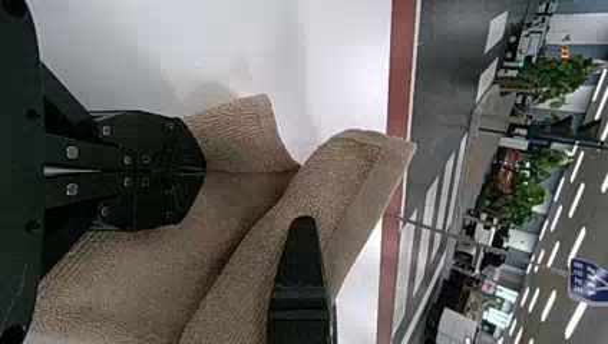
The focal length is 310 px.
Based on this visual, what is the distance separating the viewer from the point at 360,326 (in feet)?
1.96

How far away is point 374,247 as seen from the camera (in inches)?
21.40

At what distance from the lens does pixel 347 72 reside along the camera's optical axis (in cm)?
33.7

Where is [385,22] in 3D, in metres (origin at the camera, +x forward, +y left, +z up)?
(0.374, -0.098, 0.180)

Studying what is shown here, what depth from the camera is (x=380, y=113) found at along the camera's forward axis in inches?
16.50

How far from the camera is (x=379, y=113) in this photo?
1.368ft

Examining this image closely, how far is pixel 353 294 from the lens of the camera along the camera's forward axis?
53.0 centimetres

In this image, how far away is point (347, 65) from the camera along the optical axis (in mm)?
334

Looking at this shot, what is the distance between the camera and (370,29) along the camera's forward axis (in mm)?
353

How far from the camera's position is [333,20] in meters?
0.30
